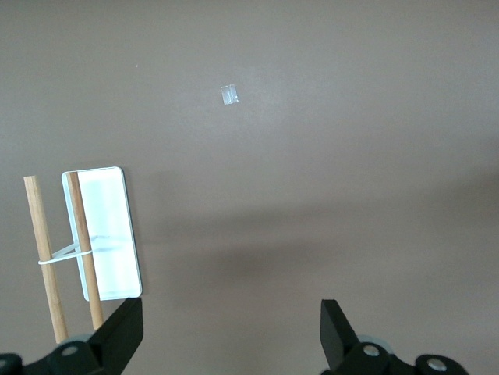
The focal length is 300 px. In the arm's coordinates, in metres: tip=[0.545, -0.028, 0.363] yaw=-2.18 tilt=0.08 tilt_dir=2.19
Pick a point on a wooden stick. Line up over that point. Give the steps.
Wooden stick: at (32, 185)
Spot straight below the gripper: (251, 192)
Error right in the image: about -0.284 m
Error up in the image: about 0.038 m
Image right, in the arm's axes = (cos(yaw), sin(yaw)) = (cos(-2.18), sin(-2.18)) = (-0.572, -0.820)
Image up, in the arm's axes = (-sin(yaw), cos(yaw)) = (0.820, -0.572)
Move = error right * image right + error up * image up = -0.284 * (-0.572, -0.820) + 0.038 * (0.820, -0.572) = (0.194, 0.211) m
New position = tip + move = (0.545, -0.028) + (0.194, 0.211) = (0.739, 0.183) m
Distance to move = sqrt(0.194^2 + 0.211^2) = 0.287 m
Lined up before the move (within 0.02 m)? 0.287 >= 0.02, so no
